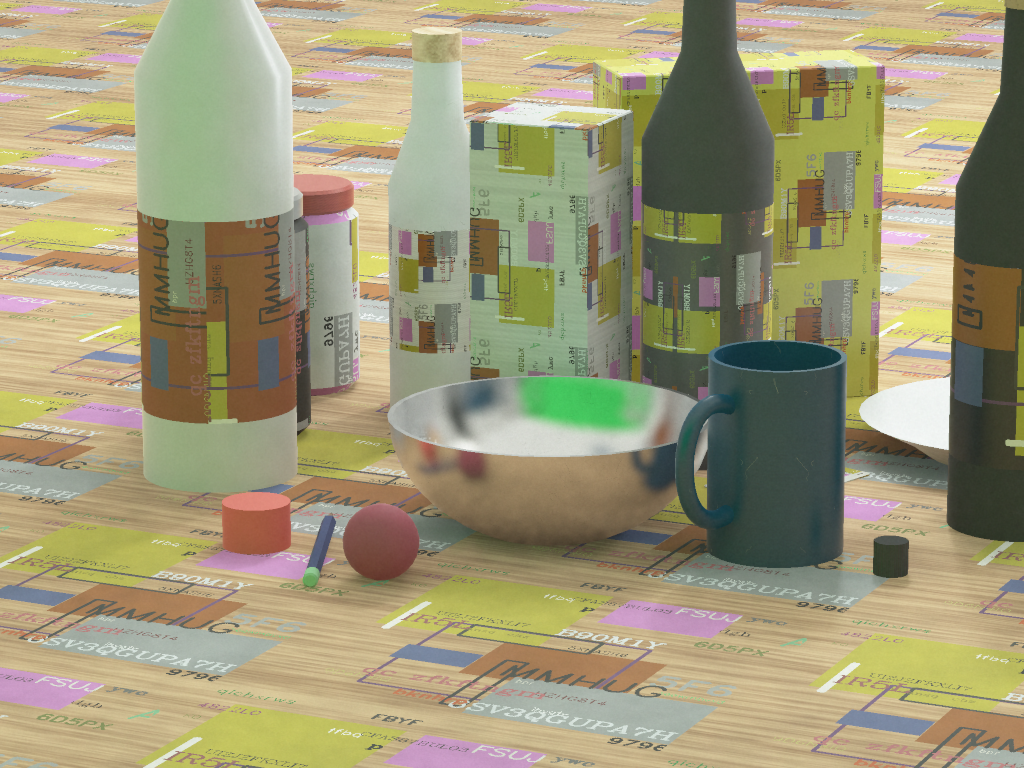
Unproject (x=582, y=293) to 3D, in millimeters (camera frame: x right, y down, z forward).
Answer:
(40, -51, 2186)

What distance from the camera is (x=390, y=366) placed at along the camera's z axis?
7.765 ft

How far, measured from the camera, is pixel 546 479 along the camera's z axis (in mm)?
2026

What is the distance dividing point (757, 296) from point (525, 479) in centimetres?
25.5

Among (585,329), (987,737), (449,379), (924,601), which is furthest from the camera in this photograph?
(449,379)

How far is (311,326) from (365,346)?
0.484ft

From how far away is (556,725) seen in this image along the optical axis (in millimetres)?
1798

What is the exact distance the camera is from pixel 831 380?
2.031 meters

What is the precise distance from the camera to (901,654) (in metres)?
1.901

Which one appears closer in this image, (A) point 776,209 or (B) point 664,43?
(A) point 776,209

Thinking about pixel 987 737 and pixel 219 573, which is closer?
pixel 987 737

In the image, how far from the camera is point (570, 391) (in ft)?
7.182

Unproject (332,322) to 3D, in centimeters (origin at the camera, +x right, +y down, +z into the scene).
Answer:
(-11.0, -3.8, 239.0)

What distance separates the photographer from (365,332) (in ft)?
8.430

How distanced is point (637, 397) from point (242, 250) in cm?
23.5

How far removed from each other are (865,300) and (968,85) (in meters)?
1.168

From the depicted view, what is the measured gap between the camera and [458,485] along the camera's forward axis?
2.047 meters
